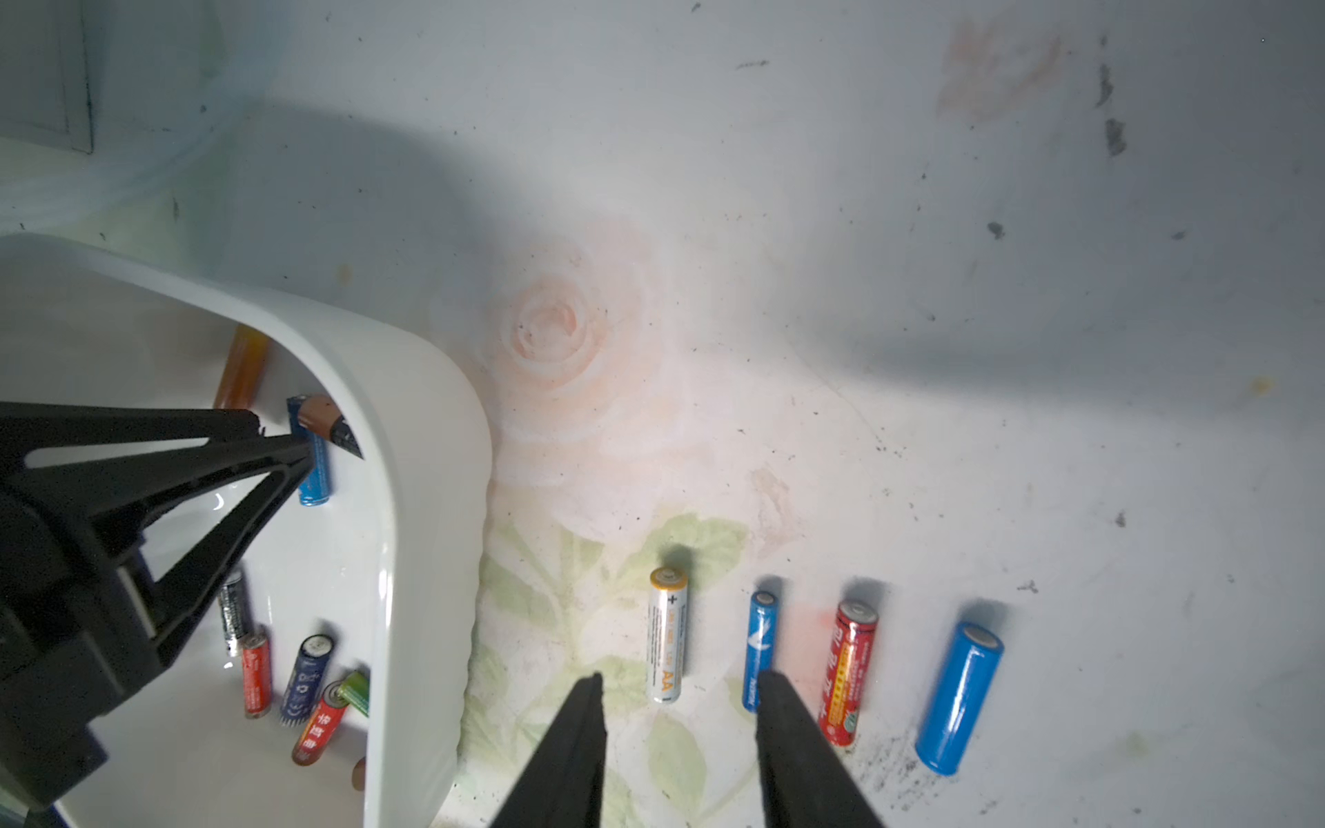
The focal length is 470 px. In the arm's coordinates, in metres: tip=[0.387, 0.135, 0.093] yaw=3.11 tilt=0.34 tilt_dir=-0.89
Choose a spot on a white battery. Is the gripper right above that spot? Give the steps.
White battery: pixel (669, 584)
Where the gripper would land: (718, 524)
Gap right in the image: about -0.016 m
Gap up in the image: about -0.020 m
Image right, in the arm's axes = (cos(yaw), sin(yaw)) = (cos(3.11), sin(3.11)) = (-1.000, 0.032)
Image up, in the arm's axes = (-sin(yaw), cos(yaw)) = (-0.032, -1.000)
Move = gap right * image right + gap up * image up = -0.016 * (-1.000, 0.032) + (-0.020) * (-0.032, -1.000) = (0.017, 0.019) m
Target = tip + move = (0.387, 0.135) + (0.017, 0.019) = (0.404, 0.154) m
Length of the move = sqrt(0.017^2 + 0.019^2) = 0.025 m
Lined up (within 0.02 m)? 0.025 >= 0.02, so no
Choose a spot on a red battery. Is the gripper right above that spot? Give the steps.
Red battery: pixel (858, 619)
Where the gripper would land: (718, 524)
Gap right in the image: about 0.050 m
Gap up in the image: about -0.024 m
Image right, in the arm's axes = (cos(yaw), sin(yaw)) = (cos(3.11), sin(3.11)) = (-1.000, 0.032)
Image up, in the arm's axes = (-sin(yaw), cos(yaw)) = (-0.032, -1.000)
Move = gap right * image right + gap up * image up = 0.050 * (-1.000, 0.032) + (-0.024) * (-0.032, -1.000) = (-0.049, 0.026) m
Target = tip + move = (0.387, 0.135) + (-0.049, 0.026) = (0.338, 0.161) m
Length of the move = sqrt((-0.049)^2 + 0.026^2) = 0.055 m
Lined up (within 0.02 m)? 0.055 >= 0.02, so no
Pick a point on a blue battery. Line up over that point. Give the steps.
Blue battery: pixel (977, 648)
Where the gripper would land: (718, 524)
Gap right in the image: about 0.086 m
Gap up in the image: about -0.027 m
Image right, in the arm's axes = (cos(yaw), sin(yaw)) = (cos(3.11), sin(3.11)) = (-1.000, 0.032)
Image up, in the arm's axes = (-sin(yaw), cos(yaw)) = (-0.032, -1.000)
Move = gap right * image right + gap up * image up = 0.086 * (-1.000, 0.032) + (-0.027) * (-0.032, -1.000) = (-0.085, 0.030) m
Target = tip + move = (0.387, 0.135) + (-0.085, 0.030) = (0.302, 0.165) m
Length of the move = sqrt((-0.085)^2 + 0.030^2) = 0.090 m
Lined up before the move (within 0.02 m)? 0.090 >= 0.02, so no
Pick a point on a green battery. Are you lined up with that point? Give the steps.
Green battery: pixel (356, 682)
Where the gripper would land: (718, 524)
Gap right in the image: about -0.170 m
Gap up in the image: about -0.090 m
Image right, in the arm's axes = (cos(yaw), sin(yaw)) = (cos(3.11), sin(3.11)) = (-1.000, 0.032)
Image up, in the arm's axes = (-sin(yaw), cos(yaw)) = (-0.032, -1.000)
Move = gap right * image right + gap up * image up = -0.170 * (-1.000, 0.032) + (-0.090) * (-0.032, -1.000) = (0.173, 0.085) m
Target = tip + move = (0.387, 0.135) + (0.173, 0.085) = (0.560, 0.220) m
Length of the move = sqrt(0.173^2 + 0.085^2) = 0.193 m
Lined up (within 0.02 m)? 0.193 >= 0.02, so no
